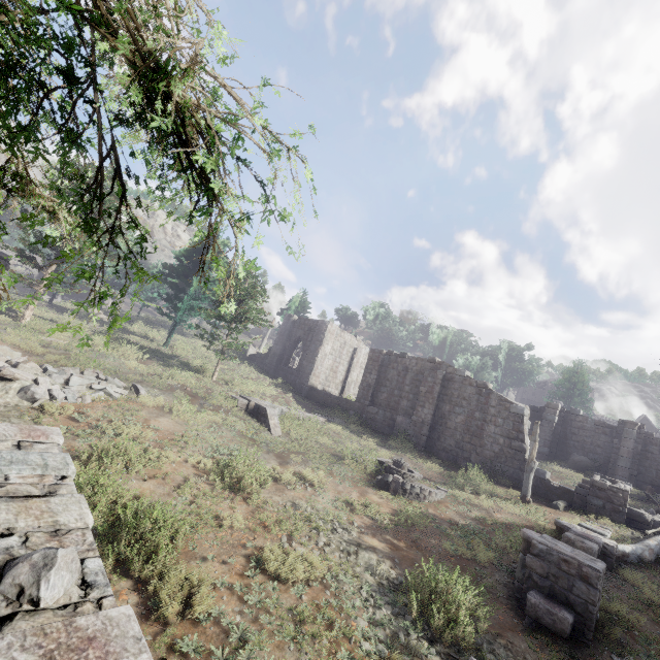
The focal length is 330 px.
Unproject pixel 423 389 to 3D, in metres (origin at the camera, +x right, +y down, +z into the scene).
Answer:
(6.15, 3.91, 21.75)

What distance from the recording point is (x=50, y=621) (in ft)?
6.61

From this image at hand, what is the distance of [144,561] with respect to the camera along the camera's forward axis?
609 cm

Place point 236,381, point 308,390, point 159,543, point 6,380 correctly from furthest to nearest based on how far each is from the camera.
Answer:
point 308,390 > point 236,381 > point 6,380 > point 159,543

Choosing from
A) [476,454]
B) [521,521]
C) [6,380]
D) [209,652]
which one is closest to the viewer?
[209,652]

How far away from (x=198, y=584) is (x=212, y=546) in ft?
4.57

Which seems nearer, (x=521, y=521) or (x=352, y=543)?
(x=352, y=543)

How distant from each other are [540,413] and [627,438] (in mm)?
5078

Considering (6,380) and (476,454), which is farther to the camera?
(476,454)

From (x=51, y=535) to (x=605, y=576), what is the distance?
13.6 meters

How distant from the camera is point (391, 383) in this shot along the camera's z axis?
23984mm

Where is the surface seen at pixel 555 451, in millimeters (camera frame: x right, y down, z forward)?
(16185, 8703, 23703)

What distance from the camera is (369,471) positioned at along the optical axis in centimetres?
1425

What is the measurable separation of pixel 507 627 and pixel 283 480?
22.3 ft

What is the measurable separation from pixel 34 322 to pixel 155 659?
19.8 metres

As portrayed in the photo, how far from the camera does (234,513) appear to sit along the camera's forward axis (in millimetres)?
8594

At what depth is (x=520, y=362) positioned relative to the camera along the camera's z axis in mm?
57594

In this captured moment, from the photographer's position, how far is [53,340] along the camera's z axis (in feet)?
54.8

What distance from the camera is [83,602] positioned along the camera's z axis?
2.21 meters

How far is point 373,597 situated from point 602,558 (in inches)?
330

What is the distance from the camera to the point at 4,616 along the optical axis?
1.96 metres

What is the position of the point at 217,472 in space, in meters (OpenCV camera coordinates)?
(-3.42, 4.33, 10.00)

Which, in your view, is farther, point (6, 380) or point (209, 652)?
point (6, 380)
